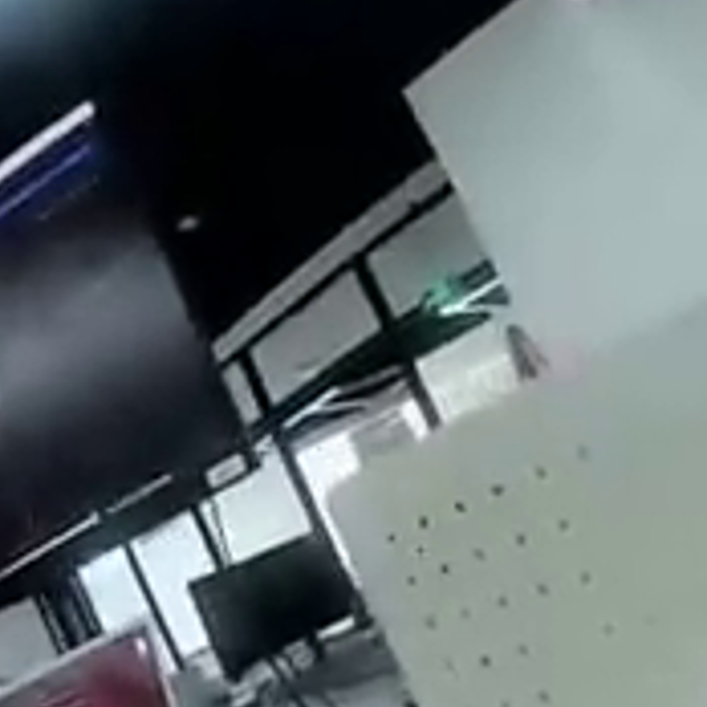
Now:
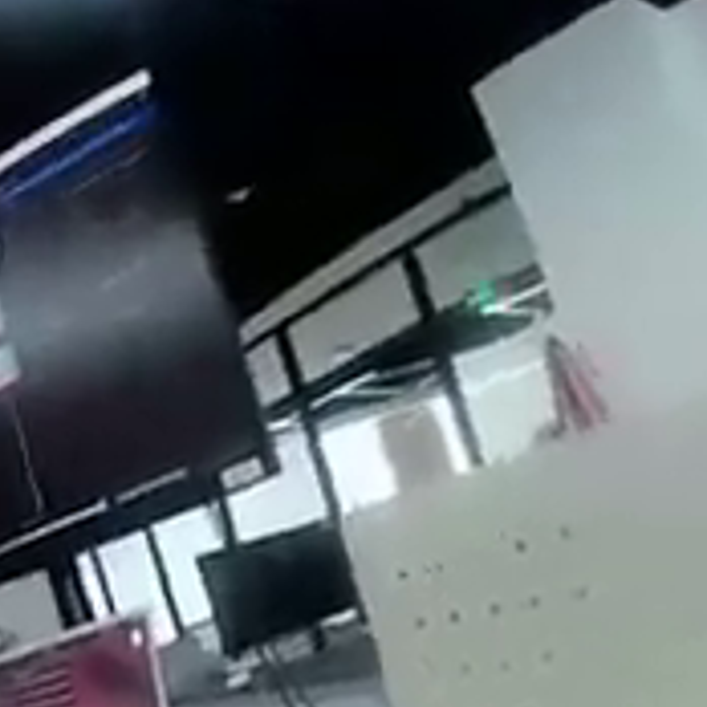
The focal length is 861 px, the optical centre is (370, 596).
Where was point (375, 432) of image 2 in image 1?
[349, 443]
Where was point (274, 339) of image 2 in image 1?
[239, 362]
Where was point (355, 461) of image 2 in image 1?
[332, 473]
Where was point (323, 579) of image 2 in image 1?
[317, 590]
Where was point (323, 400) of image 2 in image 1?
[294, 419]
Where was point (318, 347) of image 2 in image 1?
[283, 366]
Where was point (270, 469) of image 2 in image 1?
[251, 465]
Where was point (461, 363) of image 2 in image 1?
[425, 366]
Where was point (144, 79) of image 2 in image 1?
[88, 109]
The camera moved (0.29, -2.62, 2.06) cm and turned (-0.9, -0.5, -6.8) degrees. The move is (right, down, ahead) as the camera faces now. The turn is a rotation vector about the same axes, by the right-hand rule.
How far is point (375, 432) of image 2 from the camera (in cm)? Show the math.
In image 1: (349, 443)
Lens distortion: small
Corrected for the turn = (349, 443) rotated by (0.9, 0.5, 6.8) degrees = (376, 428)
Shift in y = 428 - 432 = -4 px, too small to triangulate
Depth ≈ 455.3 cm
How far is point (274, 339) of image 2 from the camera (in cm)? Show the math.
In image 1: (239, 362)
Lens distortion: too large to triangulate
Depth ≈ 490.3 cm
